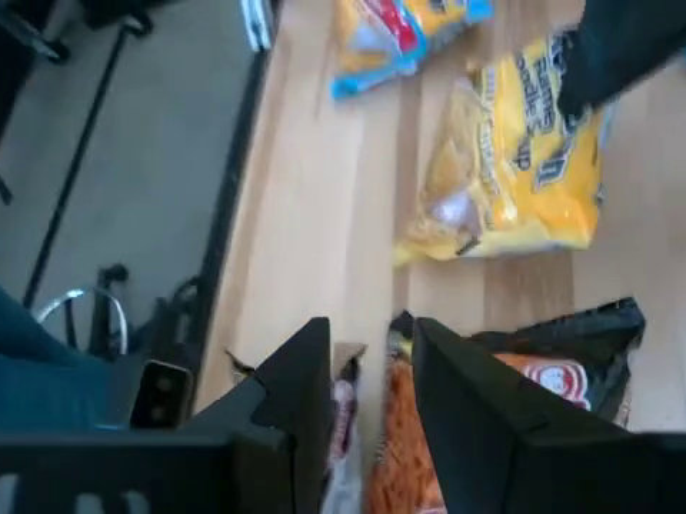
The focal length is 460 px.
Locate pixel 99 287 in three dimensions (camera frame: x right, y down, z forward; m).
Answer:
(-0.803, 0.101, 1.472)

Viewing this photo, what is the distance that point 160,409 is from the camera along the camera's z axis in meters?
0.278

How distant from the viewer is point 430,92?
0.335m

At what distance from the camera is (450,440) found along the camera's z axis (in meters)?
0.079

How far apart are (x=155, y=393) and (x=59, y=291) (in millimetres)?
1582

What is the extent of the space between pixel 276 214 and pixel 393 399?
170 millimetres

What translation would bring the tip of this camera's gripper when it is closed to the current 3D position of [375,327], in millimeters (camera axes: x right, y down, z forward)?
(13, 24, 173)

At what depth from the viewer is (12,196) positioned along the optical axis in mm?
1928

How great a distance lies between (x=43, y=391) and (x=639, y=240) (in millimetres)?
712

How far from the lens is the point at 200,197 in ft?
4.930

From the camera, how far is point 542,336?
8.35 inches

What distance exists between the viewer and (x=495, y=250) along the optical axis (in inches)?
9.04

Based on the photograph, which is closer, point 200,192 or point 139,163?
point 200,192

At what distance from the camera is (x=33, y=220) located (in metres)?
1.799

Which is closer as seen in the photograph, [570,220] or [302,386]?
[302,386]

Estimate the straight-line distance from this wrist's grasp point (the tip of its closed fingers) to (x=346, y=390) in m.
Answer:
0.104

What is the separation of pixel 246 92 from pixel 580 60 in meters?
0.296

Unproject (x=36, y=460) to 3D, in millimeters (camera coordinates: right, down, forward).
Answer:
(-23, 15, 33)

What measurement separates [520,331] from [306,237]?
0.522 feet

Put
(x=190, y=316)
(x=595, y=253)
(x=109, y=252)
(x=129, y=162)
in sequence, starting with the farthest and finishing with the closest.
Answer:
(x=129, y=162)
(x=109, y=252)
(x=190, y=316)
(x=595, y=253)

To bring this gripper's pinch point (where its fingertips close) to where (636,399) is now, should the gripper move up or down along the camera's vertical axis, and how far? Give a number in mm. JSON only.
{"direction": "down", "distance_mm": 49}

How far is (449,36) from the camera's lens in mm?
323

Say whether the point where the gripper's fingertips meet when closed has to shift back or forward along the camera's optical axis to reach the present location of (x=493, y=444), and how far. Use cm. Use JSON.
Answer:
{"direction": "back", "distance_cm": 4.7}

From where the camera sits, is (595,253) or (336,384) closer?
(336,384)

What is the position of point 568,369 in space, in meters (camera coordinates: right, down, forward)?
(0.091, 0.045, 0.187)

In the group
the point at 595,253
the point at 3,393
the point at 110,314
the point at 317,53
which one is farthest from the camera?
the point at 110,314

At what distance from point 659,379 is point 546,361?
0.072m
